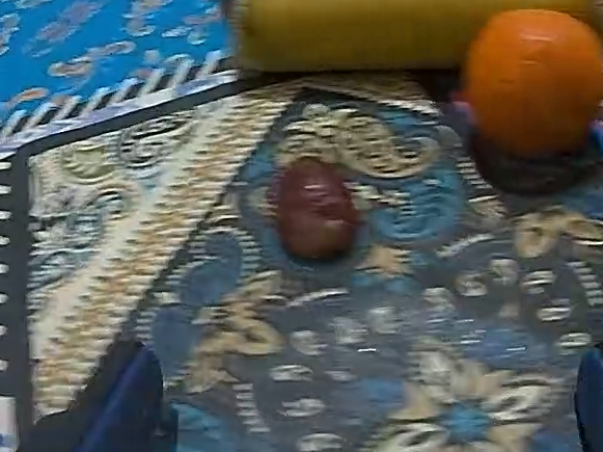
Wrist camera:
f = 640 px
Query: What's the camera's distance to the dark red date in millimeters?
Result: Approximately 145 millimetres.
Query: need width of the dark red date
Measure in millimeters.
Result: Approximately 19 millimetres.
